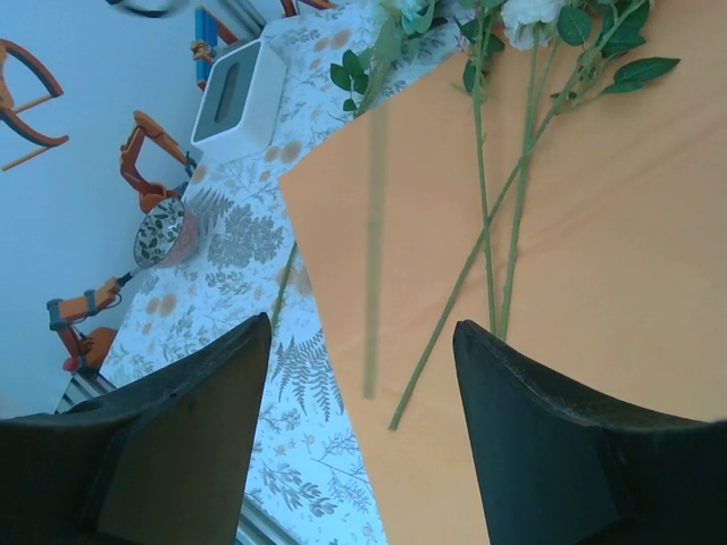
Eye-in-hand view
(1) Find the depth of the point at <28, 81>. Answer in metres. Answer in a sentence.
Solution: In camera coordinates, the point at <28, 81> has a depth of 0.643 metres.
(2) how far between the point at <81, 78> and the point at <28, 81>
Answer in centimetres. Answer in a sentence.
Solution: The point at <81, 78> and the point at <28, 81> are 7.0 centimetres apart.
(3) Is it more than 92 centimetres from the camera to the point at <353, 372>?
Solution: No.
